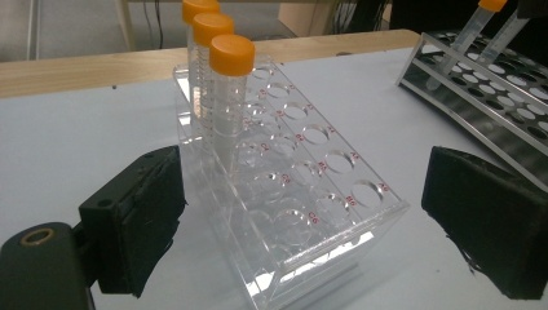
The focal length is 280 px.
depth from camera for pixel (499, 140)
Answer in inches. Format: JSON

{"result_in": 11.6}

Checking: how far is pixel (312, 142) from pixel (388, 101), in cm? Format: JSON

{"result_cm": 22.7}

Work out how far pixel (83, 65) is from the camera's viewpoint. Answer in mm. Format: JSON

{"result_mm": 329}

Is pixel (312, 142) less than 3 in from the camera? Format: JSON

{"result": false}

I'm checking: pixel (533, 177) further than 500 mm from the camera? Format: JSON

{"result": false}

